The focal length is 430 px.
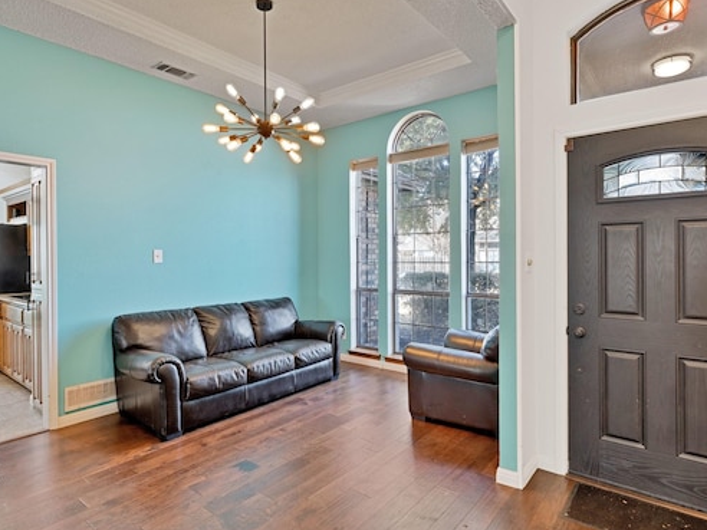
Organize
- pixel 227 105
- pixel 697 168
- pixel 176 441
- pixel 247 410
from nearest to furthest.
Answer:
pixel 697 168
pixel 176 441
pixel 247 410
pixel 227 105

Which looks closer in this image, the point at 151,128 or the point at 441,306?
the point at 151,128

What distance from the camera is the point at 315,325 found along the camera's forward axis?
16.4ft

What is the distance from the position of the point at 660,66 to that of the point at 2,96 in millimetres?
4486

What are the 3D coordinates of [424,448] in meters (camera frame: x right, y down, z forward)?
(0.52, 1.33, 3.09)

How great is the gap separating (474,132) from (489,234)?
1.09 meters

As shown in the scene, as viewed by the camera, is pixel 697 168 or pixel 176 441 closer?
pixel 697 168

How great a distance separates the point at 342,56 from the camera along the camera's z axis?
410 centimetres

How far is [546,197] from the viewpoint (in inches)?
107

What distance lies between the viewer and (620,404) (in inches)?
99.8

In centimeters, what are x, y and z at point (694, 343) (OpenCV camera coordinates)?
(186, 43, 230)

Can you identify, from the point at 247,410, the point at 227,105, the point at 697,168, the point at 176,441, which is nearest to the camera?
the point at 697,168

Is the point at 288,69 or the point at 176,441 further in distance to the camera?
the point at 288,69

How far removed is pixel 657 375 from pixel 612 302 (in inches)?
18.2

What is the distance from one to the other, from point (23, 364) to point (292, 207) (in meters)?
3.35

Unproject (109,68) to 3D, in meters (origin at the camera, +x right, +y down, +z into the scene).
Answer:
(-2.17, -1.76, 3.87)

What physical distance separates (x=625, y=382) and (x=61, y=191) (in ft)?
14.3

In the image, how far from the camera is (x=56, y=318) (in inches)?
140

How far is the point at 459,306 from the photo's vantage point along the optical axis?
15.3 ft

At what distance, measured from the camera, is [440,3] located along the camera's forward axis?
267 centimetres

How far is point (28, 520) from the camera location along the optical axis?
7.59 feet

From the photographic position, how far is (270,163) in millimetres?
5355

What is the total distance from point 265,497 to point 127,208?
2.86m
